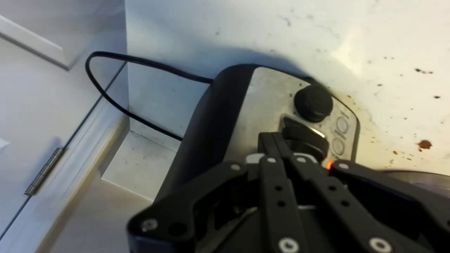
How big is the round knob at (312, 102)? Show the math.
Real span ≈ 2.8 cm
Edges: (299, 114), (327, 91)
Apparent span = √((327 - 299)² + (114 - 91)²) = 36 px
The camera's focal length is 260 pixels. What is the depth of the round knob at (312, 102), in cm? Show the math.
Distance = focal length · real span / apparent span = 260 · 2.8 / 36 = 20.2 cm
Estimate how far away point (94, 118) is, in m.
0.531
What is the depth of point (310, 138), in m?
0.183
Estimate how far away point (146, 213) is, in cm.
9.2
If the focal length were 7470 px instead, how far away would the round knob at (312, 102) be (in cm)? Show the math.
Distance = focal length · real span / apparent span = 7470 · 2.8 / 36 = 581.0 cm
